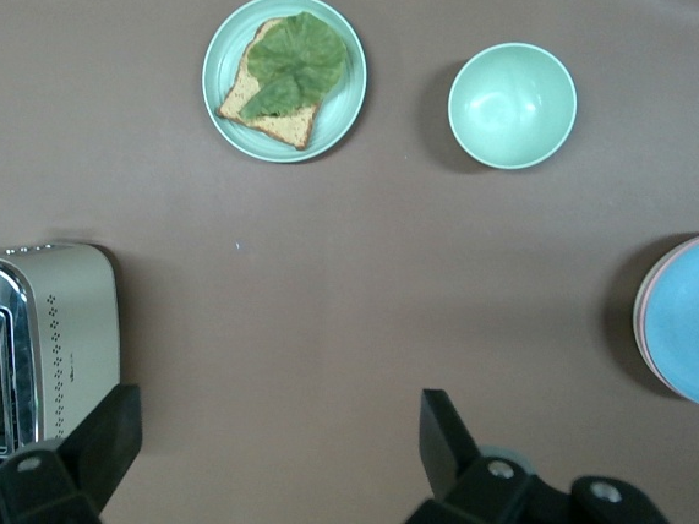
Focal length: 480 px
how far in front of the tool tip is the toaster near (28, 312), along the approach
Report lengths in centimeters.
29.2 cm
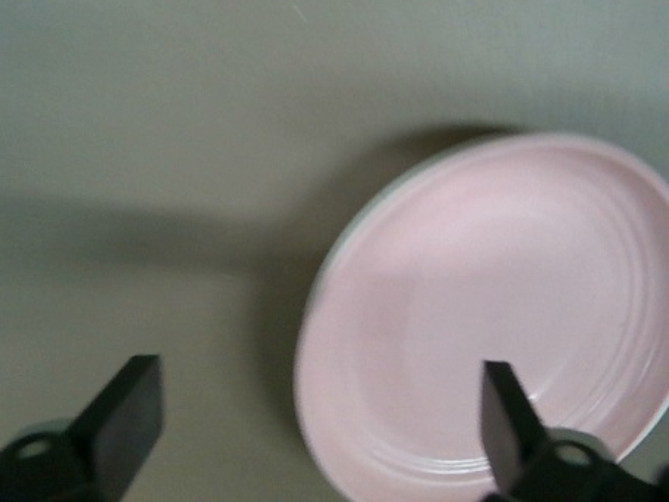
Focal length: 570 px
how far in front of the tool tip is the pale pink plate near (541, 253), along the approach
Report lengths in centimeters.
9.9 cm
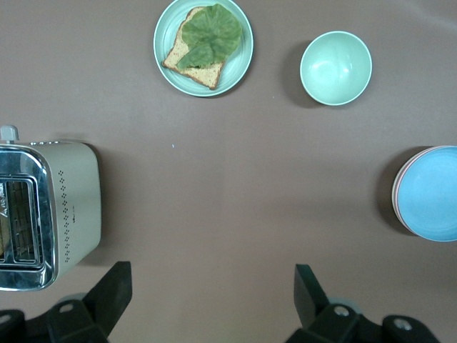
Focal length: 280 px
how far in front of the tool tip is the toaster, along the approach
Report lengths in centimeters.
28.4 cm
